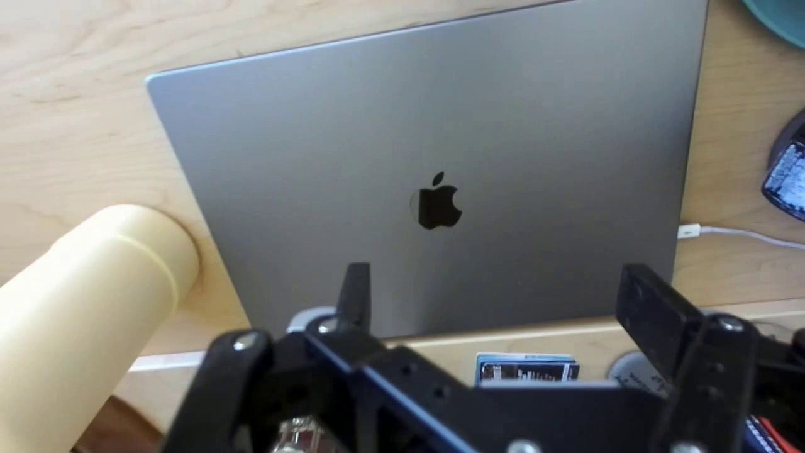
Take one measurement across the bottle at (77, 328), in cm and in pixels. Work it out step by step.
Real span ≈ 8.5 cm
Edge pixels: (10, 279), (129, 367)
Span in the image = √((129 - 10)² + (367 - 279)²) = 148 px
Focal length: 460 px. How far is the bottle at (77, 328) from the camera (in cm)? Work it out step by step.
Depth = focal length · real span / span in the image = 460 · 8.5 / 148 = 26.4 cm
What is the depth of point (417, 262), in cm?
36.9
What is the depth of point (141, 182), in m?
0.346
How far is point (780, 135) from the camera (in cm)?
31.4
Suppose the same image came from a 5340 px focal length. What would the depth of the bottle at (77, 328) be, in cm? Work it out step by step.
Depth = focal length · real span / span in the image = 5340 · 8.5 / 148 = 306.7 cm
